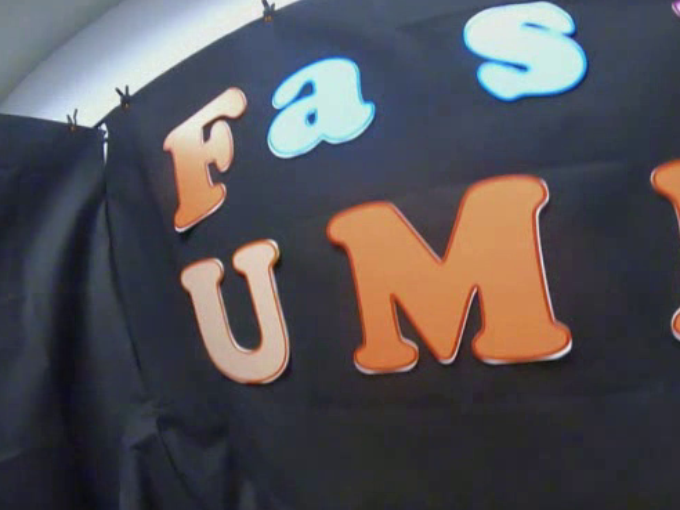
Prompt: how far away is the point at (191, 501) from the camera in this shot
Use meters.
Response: 1.069 m

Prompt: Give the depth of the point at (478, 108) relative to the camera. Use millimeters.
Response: 653 mm

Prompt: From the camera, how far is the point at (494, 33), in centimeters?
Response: 63.9 cm

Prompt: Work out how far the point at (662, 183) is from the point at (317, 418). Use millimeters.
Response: 774 mm

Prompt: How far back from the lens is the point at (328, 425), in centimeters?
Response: 82.5 cm

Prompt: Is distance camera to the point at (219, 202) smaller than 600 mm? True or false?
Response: false

